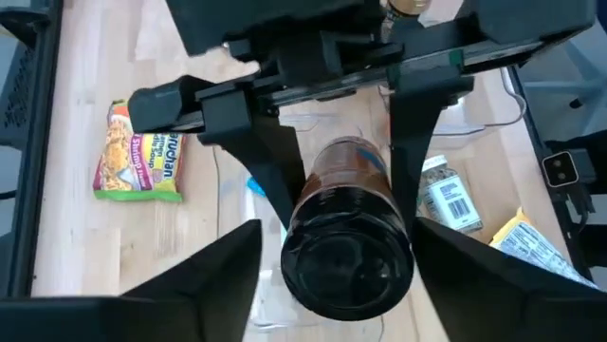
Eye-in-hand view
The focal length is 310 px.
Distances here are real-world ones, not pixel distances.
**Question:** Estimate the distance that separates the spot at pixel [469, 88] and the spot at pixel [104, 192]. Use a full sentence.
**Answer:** Measured point to point, the spot at pixel [469, 88] and the spot at pixel [104, 192] are 0.459 m apart.

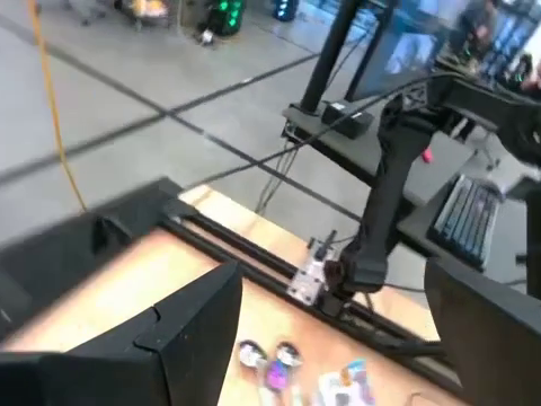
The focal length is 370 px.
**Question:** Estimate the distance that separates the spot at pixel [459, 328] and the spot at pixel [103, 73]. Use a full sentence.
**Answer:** Measured point to point, the spot at pixel [459, 328] and the spot at pixel [103, 73] are 3.296 m apart.

